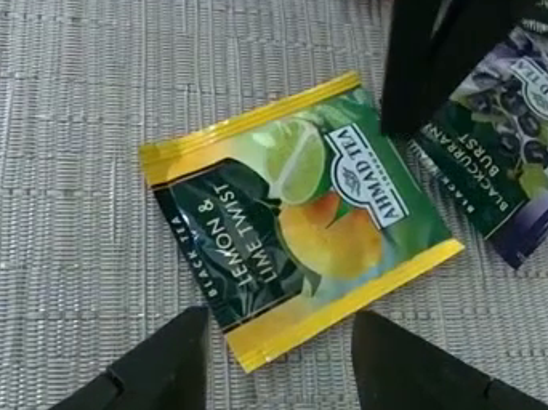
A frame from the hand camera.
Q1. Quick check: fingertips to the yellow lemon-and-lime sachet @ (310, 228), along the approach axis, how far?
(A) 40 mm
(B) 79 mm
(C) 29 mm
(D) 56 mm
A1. A

